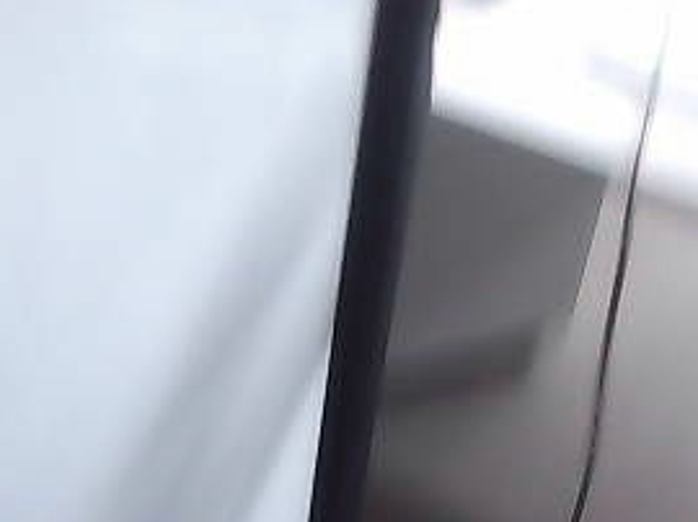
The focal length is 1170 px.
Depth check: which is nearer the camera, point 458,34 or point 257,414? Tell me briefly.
It's point 257,414.
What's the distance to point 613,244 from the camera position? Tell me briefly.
The camera is 217.6 centimetres from point 613,244.
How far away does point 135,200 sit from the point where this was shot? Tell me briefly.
Approximately 37.9 centimetres.
